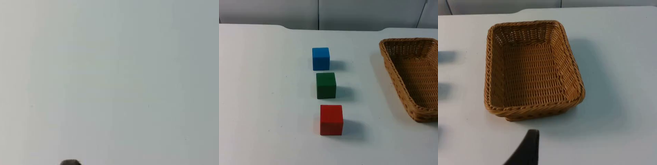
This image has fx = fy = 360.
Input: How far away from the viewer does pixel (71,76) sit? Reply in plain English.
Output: Looks like 52 cm.
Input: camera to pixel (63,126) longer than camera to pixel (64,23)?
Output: No
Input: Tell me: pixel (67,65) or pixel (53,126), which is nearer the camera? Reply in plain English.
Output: Pretty sure it's pixel (53,126).
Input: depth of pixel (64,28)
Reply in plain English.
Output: I'd estimate 59 cm.
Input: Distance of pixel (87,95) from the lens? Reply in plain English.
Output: Around 50 cm.
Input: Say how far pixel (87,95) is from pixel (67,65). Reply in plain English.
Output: About 7 cm apart.
